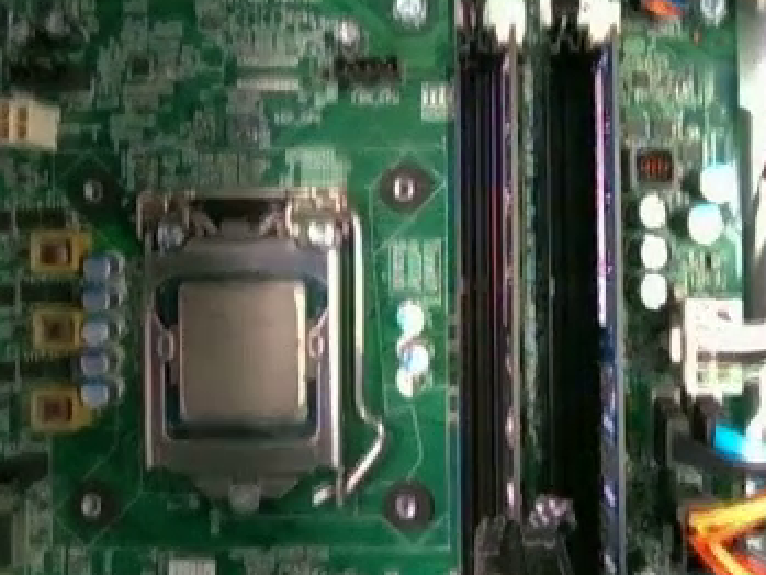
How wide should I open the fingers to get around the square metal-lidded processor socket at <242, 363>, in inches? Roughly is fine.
1 in

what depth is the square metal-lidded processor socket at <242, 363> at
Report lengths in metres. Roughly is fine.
0.20 m

